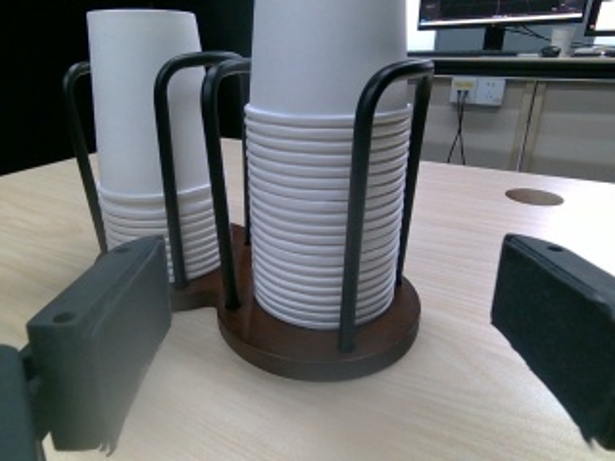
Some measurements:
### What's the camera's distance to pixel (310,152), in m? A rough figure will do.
Roughly 0.16 metres from the viewpoint.

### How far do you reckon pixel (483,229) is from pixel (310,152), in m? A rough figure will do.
0.22 metres

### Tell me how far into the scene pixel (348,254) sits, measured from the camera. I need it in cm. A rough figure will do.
About 16 centimetres.

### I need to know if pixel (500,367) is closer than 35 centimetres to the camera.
yes

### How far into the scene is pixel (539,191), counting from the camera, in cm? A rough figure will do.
Its depth is about 41 centimetres.

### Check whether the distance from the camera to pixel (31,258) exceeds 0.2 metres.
yes

